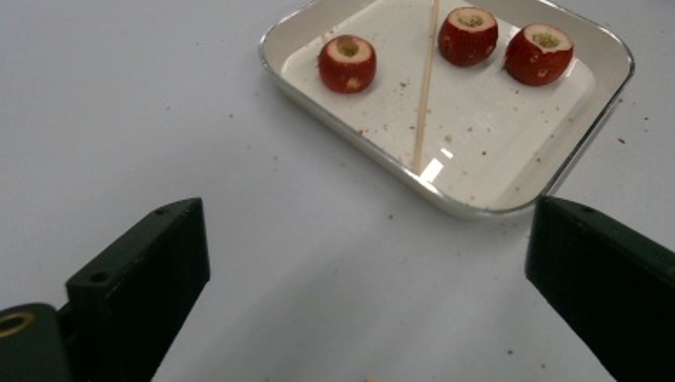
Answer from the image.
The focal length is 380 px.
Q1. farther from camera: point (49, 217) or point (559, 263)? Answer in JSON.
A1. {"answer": "point (49, 217)"}

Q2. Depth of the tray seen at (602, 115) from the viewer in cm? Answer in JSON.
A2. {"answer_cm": 16.8}

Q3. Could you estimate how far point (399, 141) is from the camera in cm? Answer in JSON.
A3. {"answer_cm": 17.7}

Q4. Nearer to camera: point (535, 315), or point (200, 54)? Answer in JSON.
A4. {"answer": "point (535, 315)"}

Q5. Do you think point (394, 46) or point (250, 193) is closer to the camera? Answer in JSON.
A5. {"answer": "point (250, 193)"}

